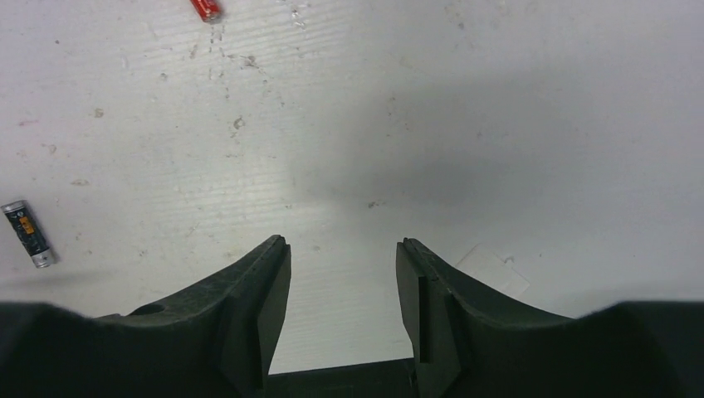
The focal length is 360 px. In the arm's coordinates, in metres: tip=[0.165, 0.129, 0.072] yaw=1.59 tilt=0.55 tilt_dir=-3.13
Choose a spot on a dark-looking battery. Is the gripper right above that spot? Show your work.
Dark-looking battery: pixel (45, 257)
Going straight down, the gripper lands at: (343, 192)
Error right in the picture ≈ -0.183 m
Error up in the picture ≈ -0.038 m
Picture right, in the arm's axes = (cos(yaw), sin(yaw)) = (cos(1.59), sin(1.59)) = (-0.019, 1.000)
Picture up, in the arm's axes = (-sin(yaw), cos(yaw)) = (-1.000, -0.019)
Move = error right · picture right + error up · picture up = -0.183 · (-0.019, 1.000) + (-0.038) · (-1.000, -0.019) = (0.041, -0.182) m
New position = tip + move = (0.165, 0.129) + (0.041, -0.182) = (0.206, -0.053) m
Length of the move = √(0.041² + (-0.182)²) = 0.187 m
Lined up (within 0.02 m)? 0.187 ≥ 0.02, so no
